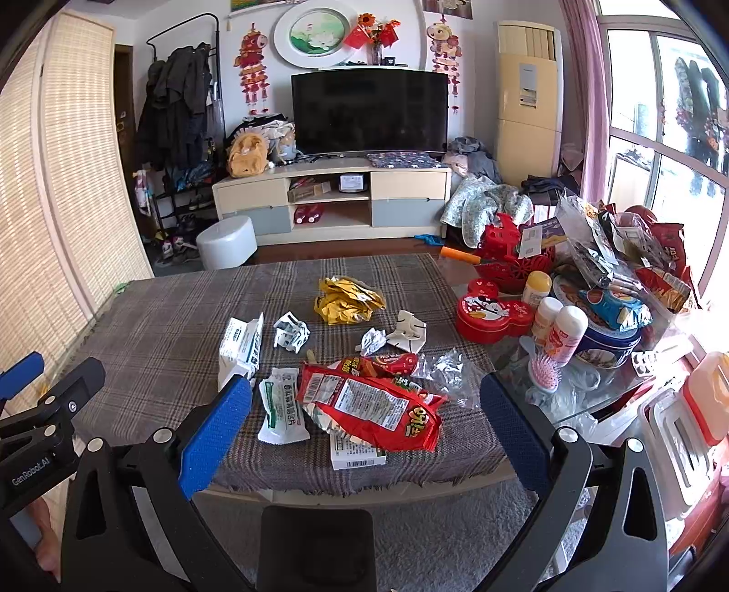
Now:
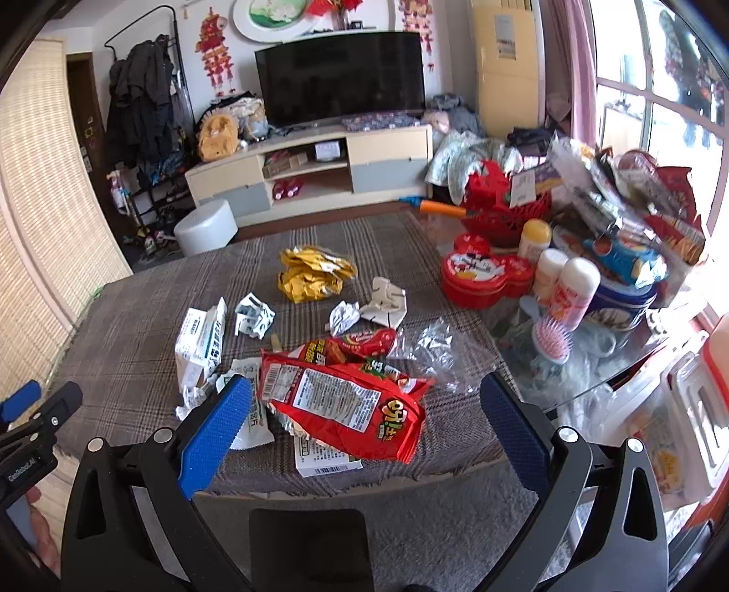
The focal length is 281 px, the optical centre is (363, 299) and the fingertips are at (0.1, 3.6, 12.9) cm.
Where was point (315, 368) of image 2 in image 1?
[356, 379]
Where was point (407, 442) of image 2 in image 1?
[429, 438]
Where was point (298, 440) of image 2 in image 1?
[333, 437]
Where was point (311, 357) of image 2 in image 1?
[347, 371]
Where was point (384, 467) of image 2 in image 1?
[401, 466]
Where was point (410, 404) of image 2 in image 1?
[430, 412]
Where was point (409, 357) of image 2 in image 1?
[428, 378]
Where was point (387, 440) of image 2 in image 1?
[413, 437]
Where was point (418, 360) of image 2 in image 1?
[435, 380]
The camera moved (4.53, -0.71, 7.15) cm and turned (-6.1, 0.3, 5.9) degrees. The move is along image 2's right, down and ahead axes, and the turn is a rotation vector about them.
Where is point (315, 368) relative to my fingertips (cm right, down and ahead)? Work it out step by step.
Same point in image 1: (356, 379)
Lens distortion: small
Corrected for the turn = (356, 379) rotated by (6.1, -0.3, -5.9) degrees = (361, 348)
Parallax in x = 361 - 315 = 46 px
Pixels from centre = 361 - 363 = -2 px
Depth = (focal length * move right - pixels from centre * move ahead) / parallax = (281 * 4.53 - (-2) * 7.15) / 46 = (1272.93 - (-14.3)) / 46 = 1287.23 / 46 = 28.0 cm
Right of the camera: about -4.8 cm
Down from the camera: about 7.2 cm
From the fingertips = (right, down, depth) - fingertips = (-4.8, 7.2, 28.0) - (0.1, 3.6, 12.9) = (-4.9, 3.6, 15.1) cm
If I closed now, would that point be between the fingertips? no
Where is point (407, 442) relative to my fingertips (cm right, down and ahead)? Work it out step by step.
Same point in image 1: (429, 438)
Lens distortion: too large to triangulate
Depth: about 20.7 cm
Right of the camera: about 3.6 cm
Down from the camera: about 11.7 cm
From the fingertips = (right, down, depth) - fingertips = (3.6, 11.7, 20.7) - (0.1, 3.6, 12.9) = (3.5, 8.1, 7.8) cm
If I closed now, would that point be between the fingertips? no
